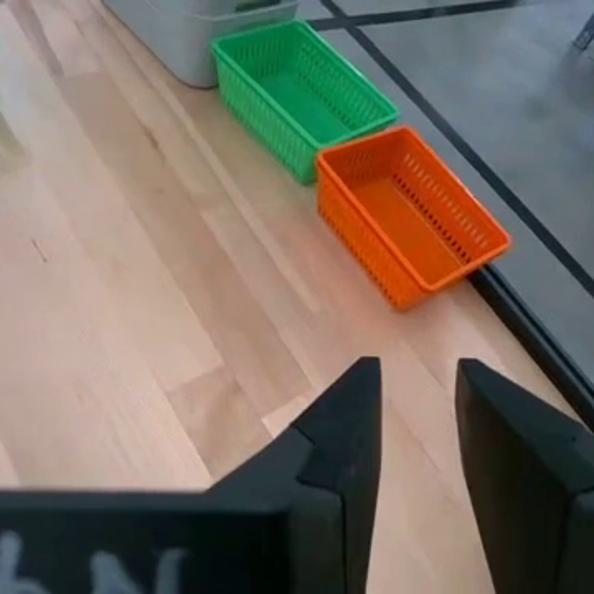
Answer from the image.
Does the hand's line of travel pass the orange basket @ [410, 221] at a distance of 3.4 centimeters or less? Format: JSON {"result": false}
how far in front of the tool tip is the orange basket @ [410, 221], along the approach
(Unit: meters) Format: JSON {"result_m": 0.417}
